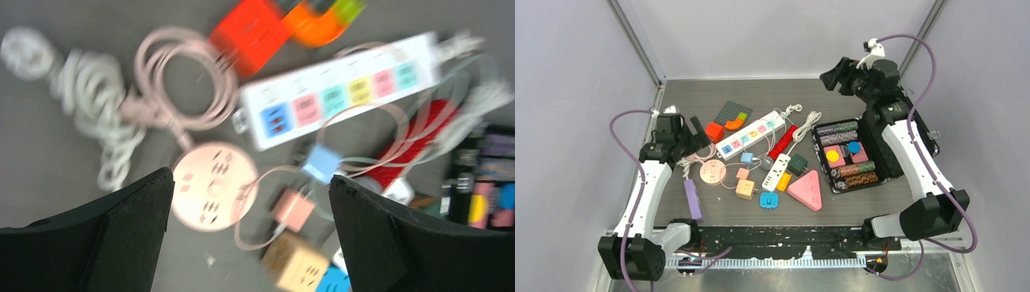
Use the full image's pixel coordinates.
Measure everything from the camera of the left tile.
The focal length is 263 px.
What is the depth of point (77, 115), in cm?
24.7
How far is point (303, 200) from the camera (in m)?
0.342
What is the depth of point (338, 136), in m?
0.378
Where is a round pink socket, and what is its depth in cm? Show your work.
Location: (213, 185)
Edges: (188, 226), (229, 143)
Size in the image = √((229 - 188)² + (226 - 143)²) = 93 px
Physical size ≈ 10.4 cm
Depth = focal length × physical size / size in the image = 263 × 10.4 / 93 = 29.4 cm
